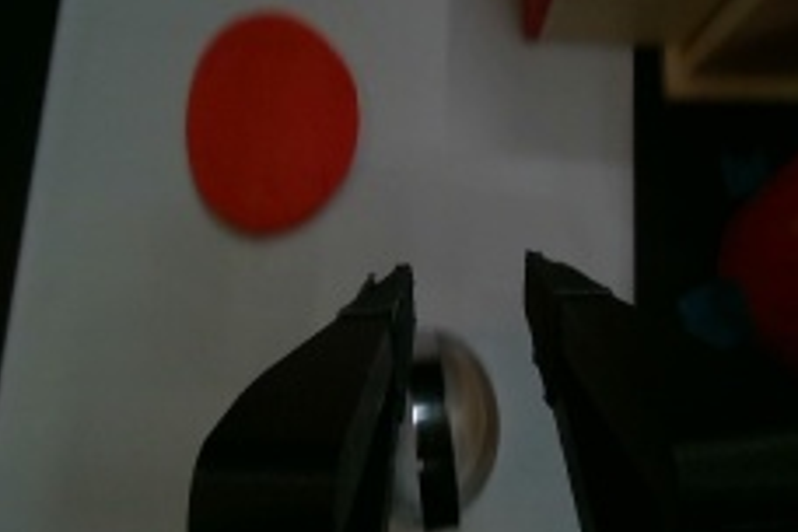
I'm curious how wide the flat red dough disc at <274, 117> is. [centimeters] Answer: ~8.0 cm
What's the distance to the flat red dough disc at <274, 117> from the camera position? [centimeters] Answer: ~25.8 cm
